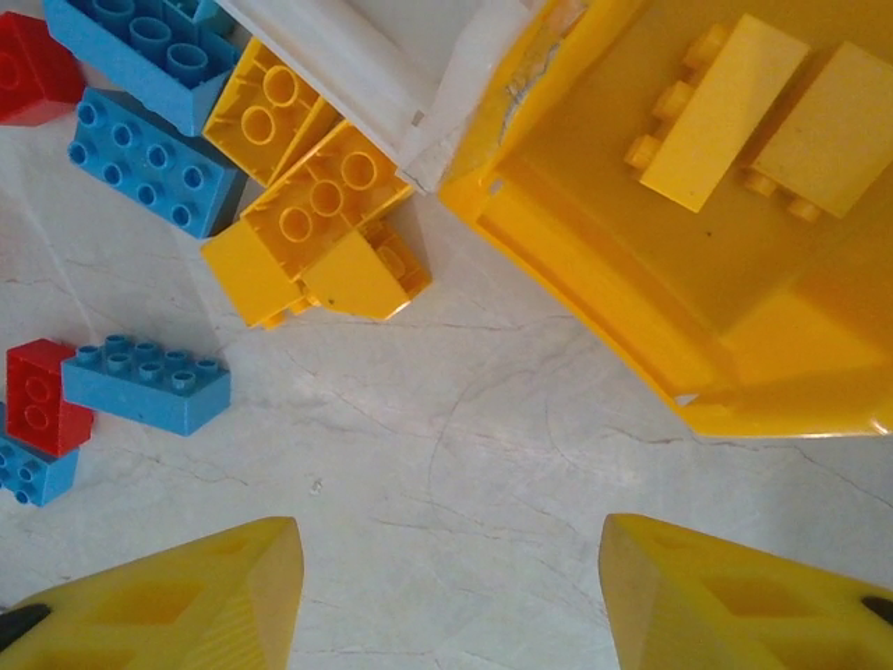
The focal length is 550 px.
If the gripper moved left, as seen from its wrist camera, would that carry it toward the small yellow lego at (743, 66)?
No.

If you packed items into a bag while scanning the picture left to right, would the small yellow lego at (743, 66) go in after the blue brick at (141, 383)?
Yes.

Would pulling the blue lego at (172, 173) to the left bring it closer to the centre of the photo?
No.

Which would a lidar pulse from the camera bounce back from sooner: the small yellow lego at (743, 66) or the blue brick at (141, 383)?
The small yellow lego.

